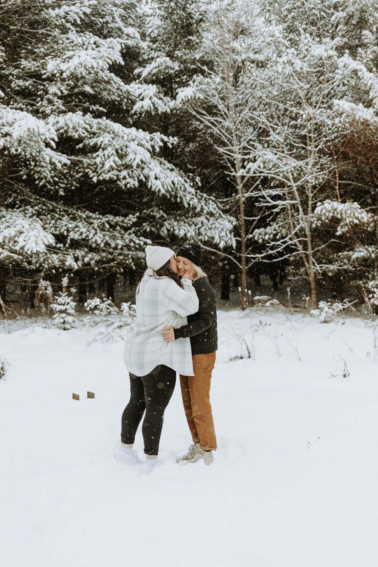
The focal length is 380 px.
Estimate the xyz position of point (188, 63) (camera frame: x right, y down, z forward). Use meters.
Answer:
(-0.02, -6.46, 11.16)

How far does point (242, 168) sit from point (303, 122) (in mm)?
2056

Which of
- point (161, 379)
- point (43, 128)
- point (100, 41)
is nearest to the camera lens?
point (161, 379)

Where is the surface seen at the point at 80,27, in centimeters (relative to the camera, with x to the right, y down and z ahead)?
(-303, -715, 1063)

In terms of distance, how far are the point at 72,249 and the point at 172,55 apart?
21.2ft

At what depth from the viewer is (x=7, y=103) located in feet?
30.6

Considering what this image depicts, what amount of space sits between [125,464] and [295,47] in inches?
502

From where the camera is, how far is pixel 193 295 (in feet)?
9.92

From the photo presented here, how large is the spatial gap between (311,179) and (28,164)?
7353 millimetres

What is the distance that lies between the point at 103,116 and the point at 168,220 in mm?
3347

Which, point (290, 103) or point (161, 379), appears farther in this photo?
point (290, 103)

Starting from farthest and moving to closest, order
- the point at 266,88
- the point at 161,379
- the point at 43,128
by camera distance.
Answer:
the point at 266,88
the point at 43,128
the point at 161,379

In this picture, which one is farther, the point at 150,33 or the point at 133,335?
the point at 150,33

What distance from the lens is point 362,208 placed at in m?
10.1

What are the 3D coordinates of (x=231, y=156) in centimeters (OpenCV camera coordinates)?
(133, -397, 1189)

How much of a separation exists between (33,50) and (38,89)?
34.0 inches

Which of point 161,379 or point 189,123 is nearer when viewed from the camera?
point 161,379

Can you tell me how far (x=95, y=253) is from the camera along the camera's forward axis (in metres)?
10.2

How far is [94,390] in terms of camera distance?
5.09m

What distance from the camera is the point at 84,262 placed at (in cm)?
1001

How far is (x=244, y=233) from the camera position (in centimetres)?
1137

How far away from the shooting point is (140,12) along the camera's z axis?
12.3 meters

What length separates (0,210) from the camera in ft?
31.3
